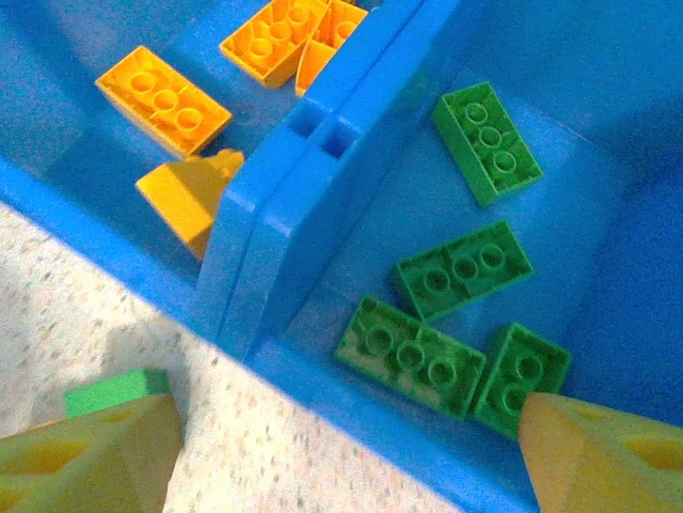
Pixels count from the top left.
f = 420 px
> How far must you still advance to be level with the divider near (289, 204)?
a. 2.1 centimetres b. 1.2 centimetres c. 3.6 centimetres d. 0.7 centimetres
c
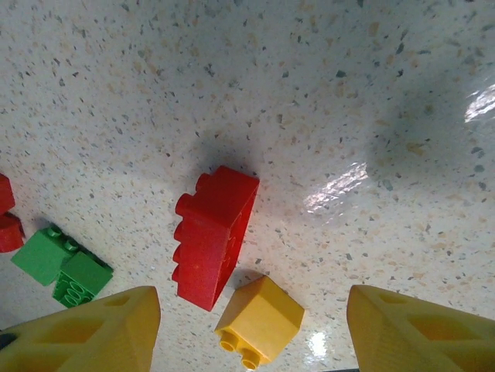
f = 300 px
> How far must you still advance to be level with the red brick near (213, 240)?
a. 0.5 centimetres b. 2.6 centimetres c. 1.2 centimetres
b
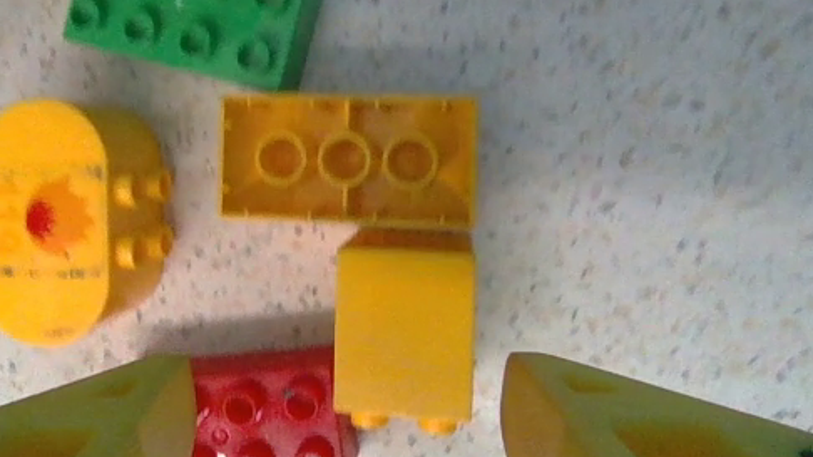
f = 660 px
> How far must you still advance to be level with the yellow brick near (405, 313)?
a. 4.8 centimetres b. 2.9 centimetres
a
